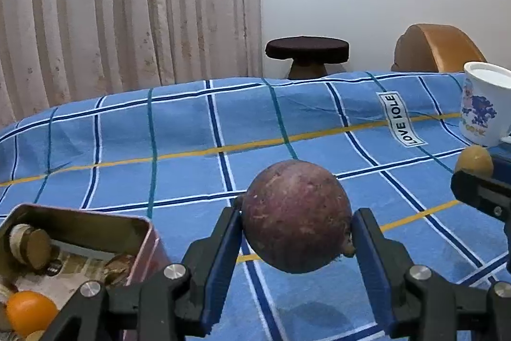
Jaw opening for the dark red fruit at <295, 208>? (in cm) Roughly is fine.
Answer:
~4 cm
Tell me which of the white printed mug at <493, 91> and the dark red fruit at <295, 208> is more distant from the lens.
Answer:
the white printed mug
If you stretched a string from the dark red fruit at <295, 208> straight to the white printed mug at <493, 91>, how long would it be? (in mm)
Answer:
~331 mm
